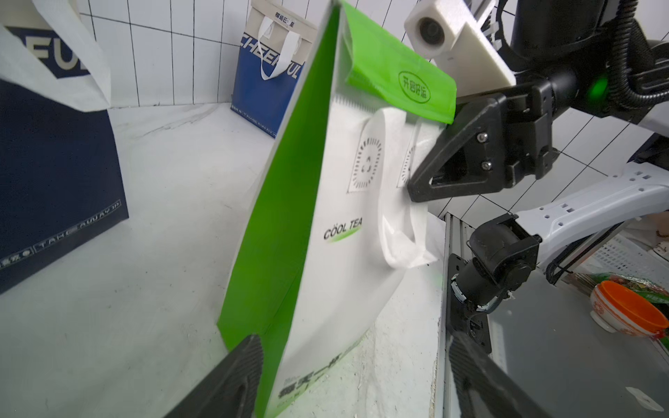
what depth is the spot at 441,369 at
Answer in centimetres. Roughly is fine. Digits only. 31
Does the gap between the lens and the spot at 94,126 exceed 10 centimeters? Yes
between the spot at 454,277 and the spot at 341,190 which is further from camera spot at 454,277
Give me the range from the camera to the spot at 238,330. Answer in centimetres. Roughly is fine. Digits only. 20
i need the depth for the spot at 408,100
Answer in centimetres. Roughly is fine. Digits only. 12
